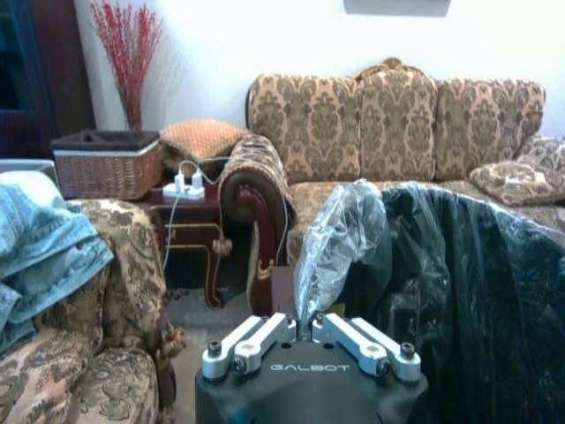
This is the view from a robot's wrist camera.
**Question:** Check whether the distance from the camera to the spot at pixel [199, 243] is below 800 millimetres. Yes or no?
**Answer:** no

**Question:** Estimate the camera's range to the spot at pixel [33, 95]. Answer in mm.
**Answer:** roughly 1635 millimetres

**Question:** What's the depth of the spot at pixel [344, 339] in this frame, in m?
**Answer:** roughly 0.14 metres

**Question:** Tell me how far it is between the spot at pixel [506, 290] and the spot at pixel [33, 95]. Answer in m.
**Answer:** roughly 2.22 metres

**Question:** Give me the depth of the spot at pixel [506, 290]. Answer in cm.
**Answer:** roughly 23 centimetres

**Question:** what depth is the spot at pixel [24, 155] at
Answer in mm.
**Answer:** roughly 1707 millimetres

